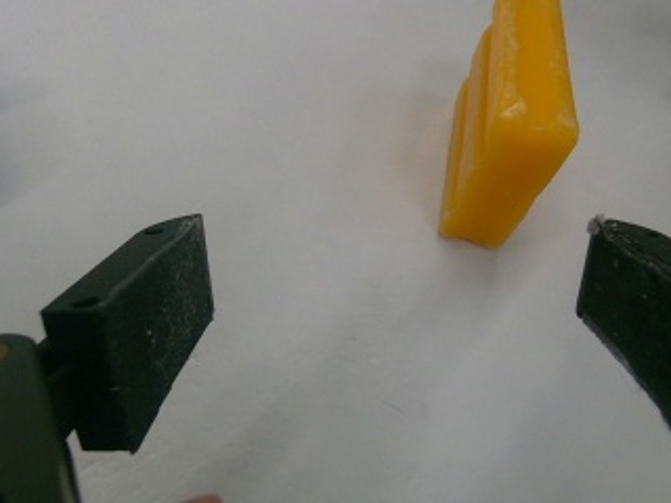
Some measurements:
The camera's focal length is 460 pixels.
Give the depth of the block near (x=508, y=126) relative to the camera. (Unit: millimetres) No need to be exact. Don't use digits.
=> One hundred fifty millimetres
Would you say the spot at (x=544, y=76) is behind the spot at (x=59, y=361), depth-wise, from the camera's view? True or false?
=> True
Is the spot at (x=235, y=405) located more distant from the camera compared to the spot at (x=355, y=122)? True or false?
=> False
Depth of the spot at (x=321, y=122) from the viewer? (Unit: millimetres) No need to be exact. Don't use digits.
=> Two hundred thirty-eight millimetres
